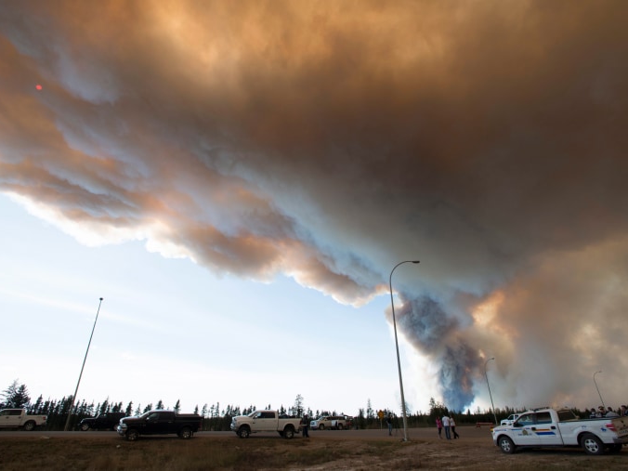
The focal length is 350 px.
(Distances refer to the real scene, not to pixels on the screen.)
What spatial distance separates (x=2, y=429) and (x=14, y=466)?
27340mm

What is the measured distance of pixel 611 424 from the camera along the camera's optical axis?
1486 centimetres

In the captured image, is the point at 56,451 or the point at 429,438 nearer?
the point at 56,451

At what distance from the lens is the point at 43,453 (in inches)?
722

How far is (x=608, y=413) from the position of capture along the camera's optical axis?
26583mm

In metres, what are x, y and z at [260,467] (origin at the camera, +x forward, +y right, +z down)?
(15.60, -2.43, 10.68)

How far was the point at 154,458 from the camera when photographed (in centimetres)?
1721

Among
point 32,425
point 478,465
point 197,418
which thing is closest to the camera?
point 478,465

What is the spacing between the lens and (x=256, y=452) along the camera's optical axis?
2005cm

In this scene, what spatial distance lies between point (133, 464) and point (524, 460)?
17.5m

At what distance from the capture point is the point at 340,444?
24.5 meters

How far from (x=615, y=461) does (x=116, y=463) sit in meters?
21.2

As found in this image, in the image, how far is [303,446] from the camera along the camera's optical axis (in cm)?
2331

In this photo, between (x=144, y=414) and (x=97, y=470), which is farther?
(x=144, y=414)

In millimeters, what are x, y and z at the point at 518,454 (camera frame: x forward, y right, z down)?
(17230, 10252, 11121)

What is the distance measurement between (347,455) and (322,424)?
34349mm

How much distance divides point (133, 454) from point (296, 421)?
15332 millimetres

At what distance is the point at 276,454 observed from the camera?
19.6 meters

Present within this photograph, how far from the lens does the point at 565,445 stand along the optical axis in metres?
16.1

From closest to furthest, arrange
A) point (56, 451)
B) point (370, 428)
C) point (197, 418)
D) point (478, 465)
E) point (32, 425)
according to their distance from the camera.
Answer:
point (478, 465), point (56, 451), point (197, 418), point (32, 425), point (370, 428)

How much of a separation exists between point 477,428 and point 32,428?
53.7 metres

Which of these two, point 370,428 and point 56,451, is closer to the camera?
point 56,451

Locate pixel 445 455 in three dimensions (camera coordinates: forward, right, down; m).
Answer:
(17.67, 6.75, 11.46)
